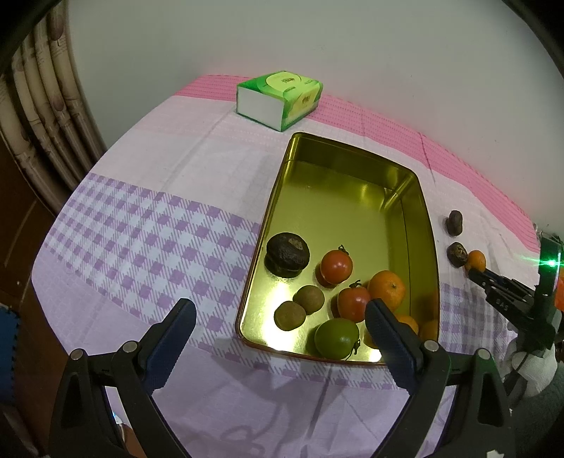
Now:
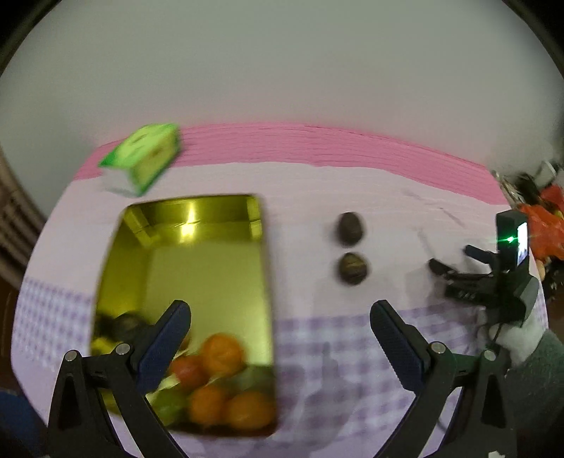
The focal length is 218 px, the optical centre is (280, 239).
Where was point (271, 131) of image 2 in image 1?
[391, 125]
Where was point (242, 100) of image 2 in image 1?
[373, 89]
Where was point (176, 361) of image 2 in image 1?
[350, 291]
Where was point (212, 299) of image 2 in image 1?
[368, 243]
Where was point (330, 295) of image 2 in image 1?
[442, 267]
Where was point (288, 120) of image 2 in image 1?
[402, 121]
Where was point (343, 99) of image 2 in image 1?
[449, 122]
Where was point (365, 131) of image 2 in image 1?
[455, 154]
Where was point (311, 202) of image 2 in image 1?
[428, 194]
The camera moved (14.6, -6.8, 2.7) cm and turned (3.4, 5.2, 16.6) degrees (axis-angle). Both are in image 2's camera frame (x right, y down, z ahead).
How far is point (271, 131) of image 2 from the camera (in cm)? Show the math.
In image 1: (391, 125)
Lens distortion: too large to triangulate
Depth: about 39.3 cm
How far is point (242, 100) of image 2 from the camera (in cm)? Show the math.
In image 1: (373, 89)
Lens distortion: too large to triangulate
Depth: about 37.0 cm
